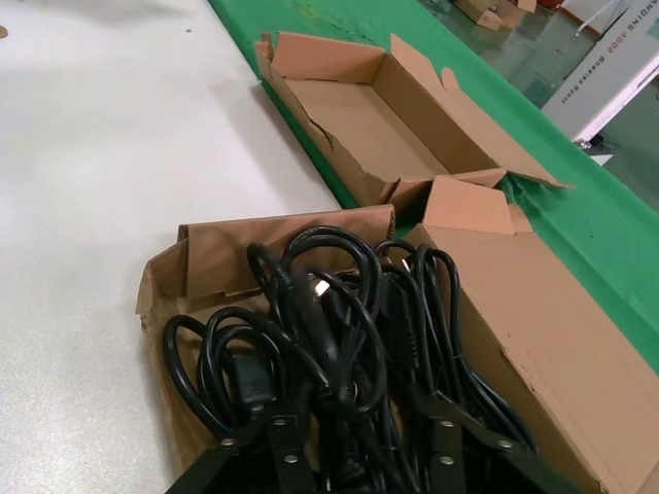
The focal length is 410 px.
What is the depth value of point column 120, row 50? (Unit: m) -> approx. 0.421 metres
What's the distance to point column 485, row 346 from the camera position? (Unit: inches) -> approx. 11.5 inches
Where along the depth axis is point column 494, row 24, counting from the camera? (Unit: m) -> approx. 4.466 metres
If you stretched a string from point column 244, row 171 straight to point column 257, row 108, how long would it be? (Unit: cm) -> approx. 10.9 centimetres
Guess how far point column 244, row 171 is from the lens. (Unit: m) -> approx. 0.376 metres
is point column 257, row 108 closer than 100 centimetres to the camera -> yes
